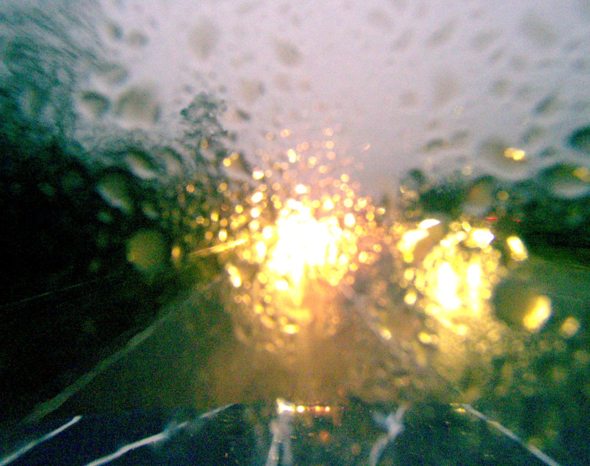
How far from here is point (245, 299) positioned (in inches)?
311

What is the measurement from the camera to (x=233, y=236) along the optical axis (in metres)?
51.9

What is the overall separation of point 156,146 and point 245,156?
144 ft

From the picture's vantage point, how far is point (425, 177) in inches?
115

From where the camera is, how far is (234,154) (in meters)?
69.8

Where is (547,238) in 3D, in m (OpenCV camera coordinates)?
(9.79, 0.20, 13.96)

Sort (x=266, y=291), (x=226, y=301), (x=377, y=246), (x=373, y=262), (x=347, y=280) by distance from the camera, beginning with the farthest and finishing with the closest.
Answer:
(x=377, y=246)
(x=373, y=262)
(x=347, y=280)
(x=266, y=291)
(x=226, y=301)

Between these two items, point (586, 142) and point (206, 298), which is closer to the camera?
point (206, 298)

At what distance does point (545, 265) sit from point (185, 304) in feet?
38.5

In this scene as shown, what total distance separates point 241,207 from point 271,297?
182 feet

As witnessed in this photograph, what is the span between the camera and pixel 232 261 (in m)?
16.3

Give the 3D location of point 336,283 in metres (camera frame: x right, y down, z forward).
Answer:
(1.09, 1.38, 9.74)

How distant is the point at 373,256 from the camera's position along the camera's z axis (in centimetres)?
1683

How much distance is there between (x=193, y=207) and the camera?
3388cm

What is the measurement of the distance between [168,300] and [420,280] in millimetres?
6649

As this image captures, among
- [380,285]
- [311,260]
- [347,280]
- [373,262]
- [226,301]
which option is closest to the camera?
[226,301]

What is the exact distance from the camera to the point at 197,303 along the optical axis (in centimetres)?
767

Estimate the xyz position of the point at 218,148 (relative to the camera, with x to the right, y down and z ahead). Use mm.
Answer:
(-10885, -11652, 48069)

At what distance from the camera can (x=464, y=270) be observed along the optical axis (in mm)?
11367

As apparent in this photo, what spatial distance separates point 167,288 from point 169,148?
24396 millimetres

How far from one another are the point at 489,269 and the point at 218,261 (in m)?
10.8

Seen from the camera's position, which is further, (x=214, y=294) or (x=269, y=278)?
(x=269, y=278)

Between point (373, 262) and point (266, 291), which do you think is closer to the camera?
point (266, 291)
